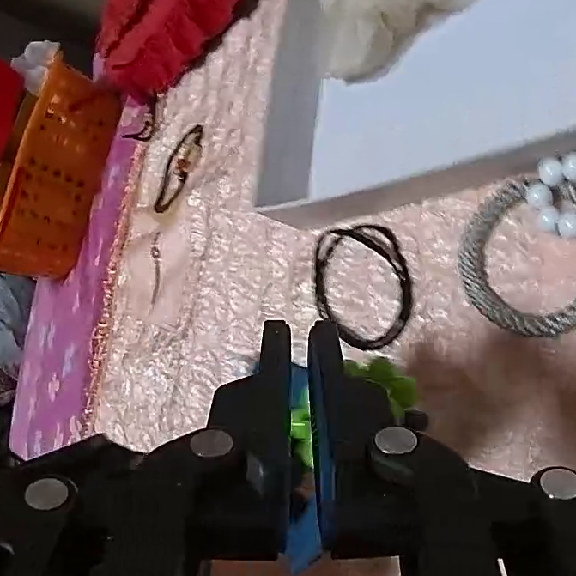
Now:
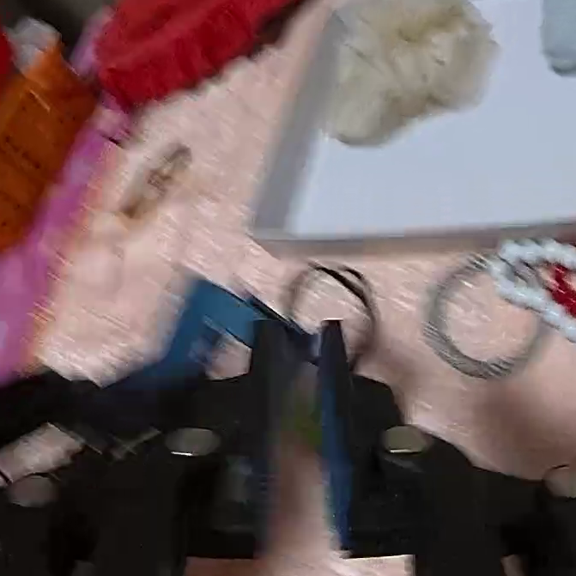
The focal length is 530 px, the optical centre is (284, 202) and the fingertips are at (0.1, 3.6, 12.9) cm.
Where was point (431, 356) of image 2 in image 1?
[477, 318]
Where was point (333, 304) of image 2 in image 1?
[364, 271]
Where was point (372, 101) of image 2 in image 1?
[359, 26]
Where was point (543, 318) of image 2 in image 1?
out of view
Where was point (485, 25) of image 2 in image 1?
out of view
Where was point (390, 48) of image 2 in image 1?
out of view
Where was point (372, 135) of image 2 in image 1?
[369, 63]
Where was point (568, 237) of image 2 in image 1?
out of view
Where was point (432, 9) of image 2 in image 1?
out of view
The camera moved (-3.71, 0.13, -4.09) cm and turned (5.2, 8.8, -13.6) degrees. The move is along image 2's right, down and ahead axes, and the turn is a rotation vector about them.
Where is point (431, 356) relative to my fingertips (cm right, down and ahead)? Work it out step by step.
Match in image 1: (477, 318)
Lens distortion: large, but it mostly cancels out here
With the camera's turn undone = (477, 318) rotated by (-5.2, -8.8, 13.6) degrees = (356, 396)
Shift in x = 356 - 431 = -75 px
Pixels from centre = 356 - 284 = 72 px
Depth = (focal length * move right - pixels from centre * move ahead) / shift = (530 * (-3.71) - 72 * (-4.09)) / (-75) = (-1966.3 - (-294.48)) / (-75) = -1671.82 / (-75) = 22.3 cm
Right of the camera ≈ 6.6 cm
Down from the camera ≈ 6.9 cm
From the fingertips = (right, down, depth) - fingertips = (6.6, 6.9, 22.3) - (0.1, 3.6, 12.9) = (6.5, 3.3, 9.4) cm
Is that point where the fingertips would close? no
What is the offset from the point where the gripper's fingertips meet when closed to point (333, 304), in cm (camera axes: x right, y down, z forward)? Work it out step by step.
Match in image 1: (364, 271)
Lens distortion: small
With the camera's turn undone = (364, 271) rotated by (-5.2, -8.8, 13.6) degrees = (259, 327)
Shift in x = 259 - 333 = -74 px
Pixels from centre = 259 - 284 = -25 px
Depth = (focal length * move right - pixels from centre * move ahead) / shift = (530 * (-3.71) - (-25) * (-4.09)) / (-74) = (-1966.3 - 102.25) / (-74) = -2068.55 / (-74) = 28.0 cm
Right of the camera = (x - centre x) * depth / focal length = (333 - 284) * 28.0 / 530 = 2.6 cm
Down from the camera = (y - centre y) * depth / focal length = (304 - 202) * 28.0 / 530 = 5.4 cm
From the fingertips = (right, down, depth) - fingertips = (2.6, 5.4, 28.0) - (0.1, 3.6, 12.9) = (2.5, 1.8, 15.1) cm
Is that point where the fingertips would close? no
